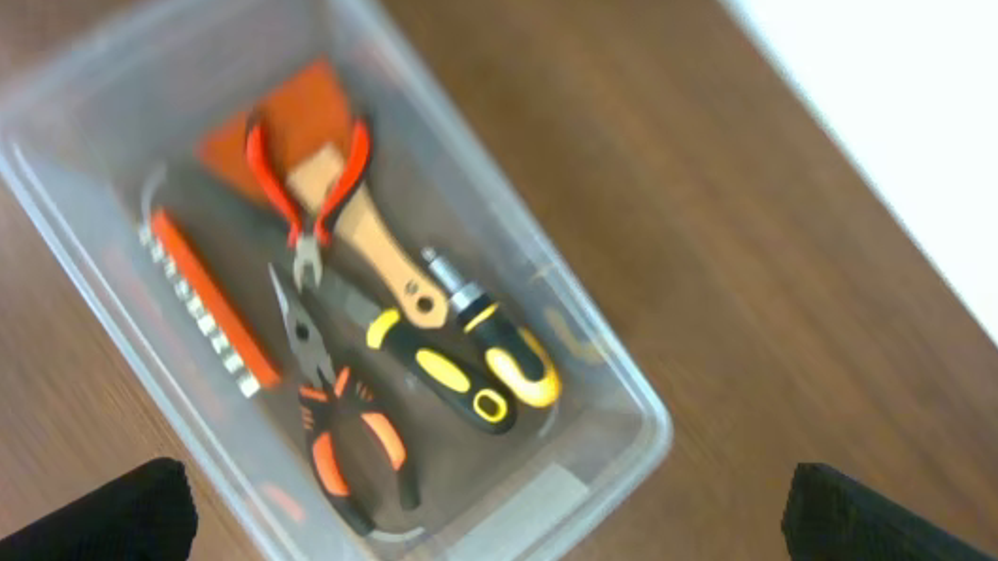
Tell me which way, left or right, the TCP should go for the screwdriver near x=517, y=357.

My answer: right.

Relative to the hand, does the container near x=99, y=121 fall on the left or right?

Left, that's it.

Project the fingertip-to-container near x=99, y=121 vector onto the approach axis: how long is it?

Still 0.305 metres.

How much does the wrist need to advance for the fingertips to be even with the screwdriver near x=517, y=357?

The screwdriver near x=517, y=357: 0.238 metres.

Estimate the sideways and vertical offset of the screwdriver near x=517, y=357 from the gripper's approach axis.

It's 0.016 metres to the right and 0.128 metres down.

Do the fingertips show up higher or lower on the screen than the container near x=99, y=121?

The fingertips are lower in the 2D image.

